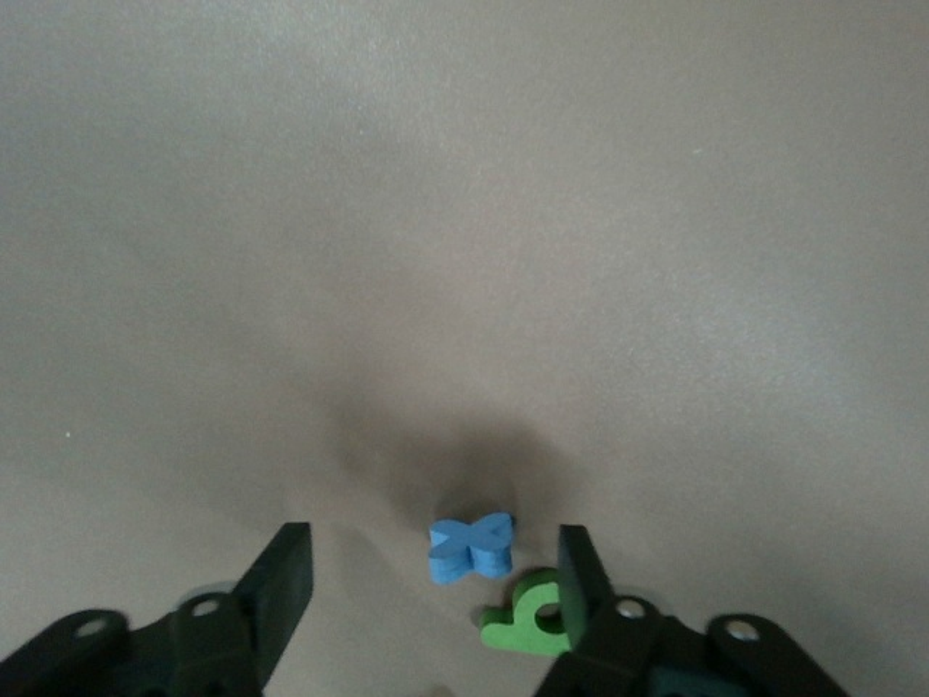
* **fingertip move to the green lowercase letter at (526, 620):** right 3cm / down 1cm / back 0cm
